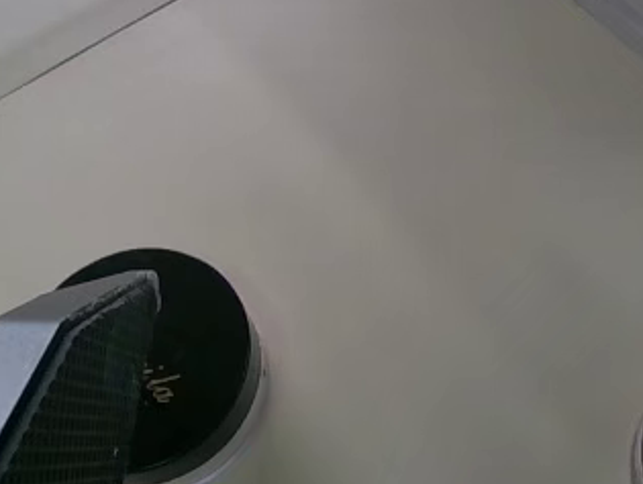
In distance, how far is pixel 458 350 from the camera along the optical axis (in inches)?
7.46

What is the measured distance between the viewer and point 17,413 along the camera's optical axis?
67 millimetres

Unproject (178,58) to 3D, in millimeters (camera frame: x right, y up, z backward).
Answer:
(-44, 56, -246)

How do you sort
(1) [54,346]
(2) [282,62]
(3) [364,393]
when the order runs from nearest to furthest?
1. (1) [54,346]
2. (3) [364,393]
3. (2) [282,62]

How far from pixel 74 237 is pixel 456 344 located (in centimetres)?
10.6

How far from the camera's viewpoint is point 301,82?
0.235 meters

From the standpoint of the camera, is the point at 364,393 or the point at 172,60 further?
the point at 172,60

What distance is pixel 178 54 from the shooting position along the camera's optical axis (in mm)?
247

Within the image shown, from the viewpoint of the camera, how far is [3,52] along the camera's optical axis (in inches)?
10.10

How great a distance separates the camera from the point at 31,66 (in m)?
0.252

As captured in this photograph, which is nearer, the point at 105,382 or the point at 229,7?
the point at 105,382

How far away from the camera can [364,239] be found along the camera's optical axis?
8.16 inches

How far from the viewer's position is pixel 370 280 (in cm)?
20.1

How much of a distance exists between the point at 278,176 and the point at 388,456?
82 millimetres

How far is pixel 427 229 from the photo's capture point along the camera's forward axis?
0.677 ft

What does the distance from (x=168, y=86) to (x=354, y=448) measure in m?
0.122

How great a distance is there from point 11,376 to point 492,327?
0.139 meters

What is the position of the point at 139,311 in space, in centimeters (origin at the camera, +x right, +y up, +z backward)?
(-2.2, -0.8, -9.8)

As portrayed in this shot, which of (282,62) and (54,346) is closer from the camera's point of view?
(54,346)

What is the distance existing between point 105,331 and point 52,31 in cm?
20.0

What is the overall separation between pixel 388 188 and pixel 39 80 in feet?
0.381

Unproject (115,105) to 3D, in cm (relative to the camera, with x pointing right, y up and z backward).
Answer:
(-6.1, 4.1, -24.0)

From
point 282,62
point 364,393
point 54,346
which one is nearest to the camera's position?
point 54,346
